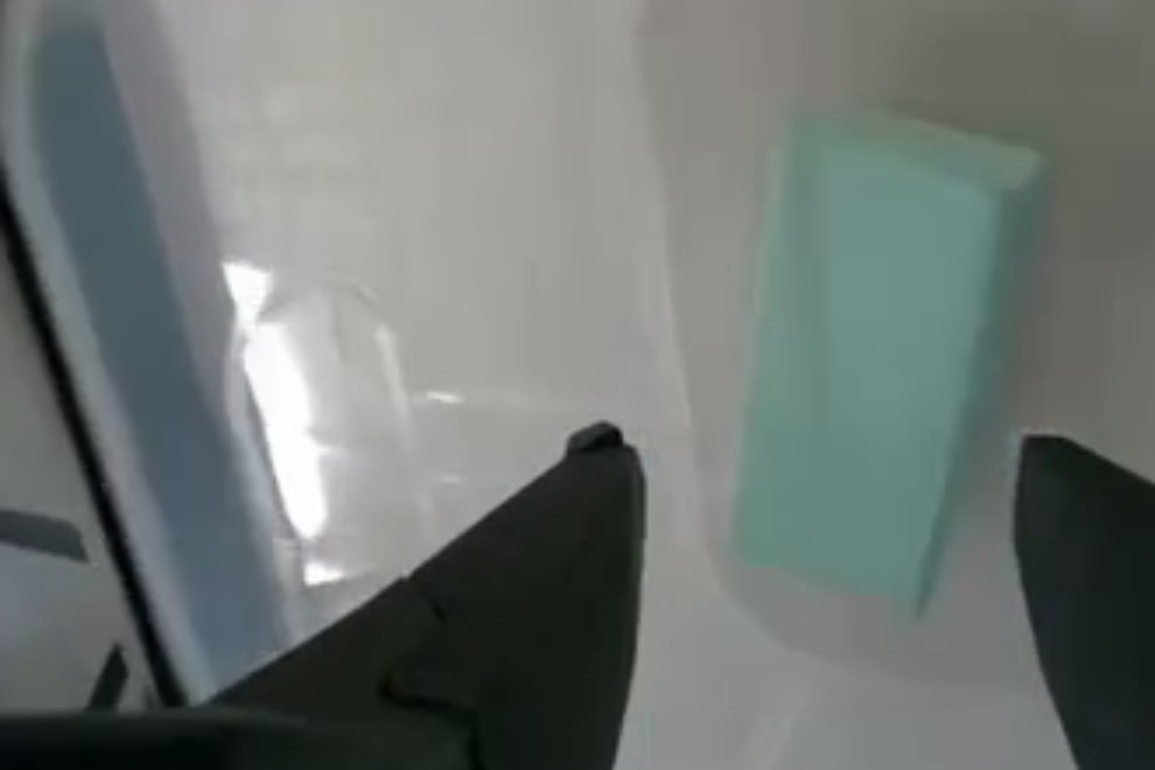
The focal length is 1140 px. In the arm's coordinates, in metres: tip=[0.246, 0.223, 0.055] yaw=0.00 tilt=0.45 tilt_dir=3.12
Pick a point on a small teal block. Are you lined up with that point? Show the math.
Small teal block: at (897, 243)
Going straight down, the gripper lands at: (947, 342)
Offset right in the image ≈ -0.006 m
Offset up in the image ≈ 0.012 m
Image right, in the arm's axes = (cos(yaw), sin(yaw)) = (cos(0.00), sin(0.00)) = (1.000, 0.000)
Image up, in the arm's axes = (-sin(yaw), cos(yaw)) = (0.000, 1.000)
Move = offset right × image right + offset up × image up = -0.006 × (1.000, 0.000) + 0.012 × (0.000, 1.000) = (-0.006, 0.012) m
New position = tip + move = (0.246, 0.223) + (-0.006, 0.012) = (0.240, 0.235) m
Length of the move = √((-0.006)² + 0.012²) = 0.013 m
Lined up (within 0.02 m)? 0.013 < 0.02, so yes
